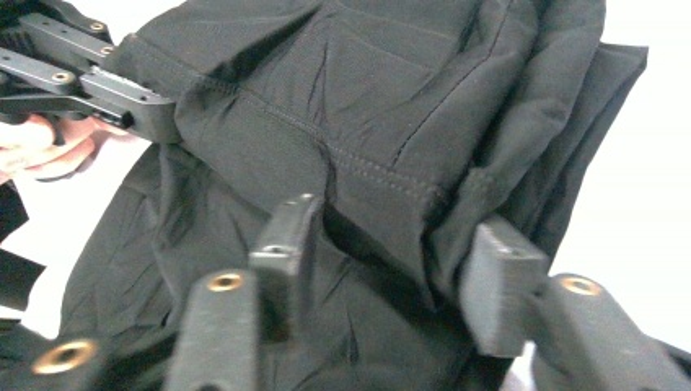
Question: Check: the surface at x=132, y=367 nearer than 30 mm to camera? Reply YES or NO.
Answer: NO

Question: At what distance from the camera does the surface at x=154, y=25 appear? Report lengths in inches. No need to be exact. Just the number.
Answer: 6

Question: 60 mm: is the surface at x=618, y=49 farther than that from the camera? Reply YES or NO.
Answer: YES

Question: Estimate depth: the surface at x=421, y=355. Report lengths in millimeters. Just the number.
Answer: 87

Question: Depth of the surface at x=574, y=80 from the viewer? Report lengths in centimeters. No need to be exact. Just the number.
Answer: 9

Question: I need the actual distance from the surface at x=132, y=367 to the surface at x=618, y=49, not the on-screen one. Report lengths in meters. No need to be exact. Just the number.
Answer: 0.16

